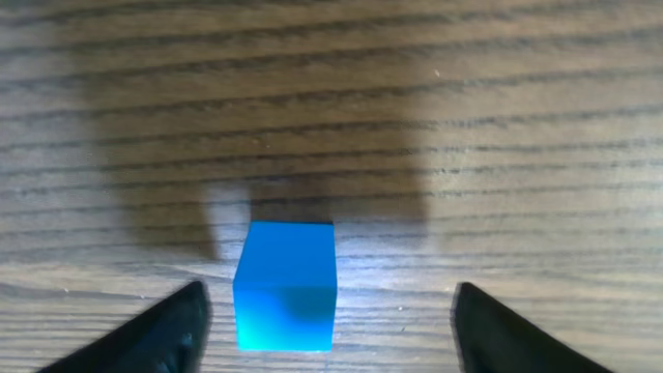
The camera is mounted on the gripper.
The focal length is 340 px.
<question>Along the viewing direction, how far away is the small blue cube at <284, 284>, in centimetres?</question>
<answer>8.5 centimetres</answer>
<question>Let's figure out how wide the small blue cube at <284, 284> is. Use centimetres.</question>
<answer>2.6 centimetres</answer>
